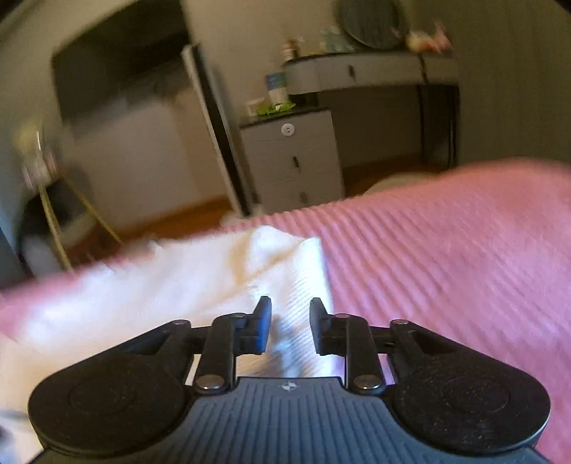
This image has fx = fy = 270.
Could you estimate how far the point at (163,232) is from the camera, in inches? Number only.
62.1
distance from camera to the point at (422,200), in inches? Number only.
10.5
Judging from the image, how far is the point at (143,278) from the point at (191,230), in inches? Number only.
52.8
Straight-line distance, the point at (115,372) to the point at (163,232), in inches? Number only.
67.2
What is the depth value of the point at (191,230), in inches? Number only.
59.7
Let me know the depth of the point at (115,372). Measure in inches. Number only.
2.0
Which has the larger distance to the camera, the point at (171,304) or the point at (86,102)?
point at (86,102)
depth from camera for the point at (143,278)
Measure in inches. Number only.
10.0
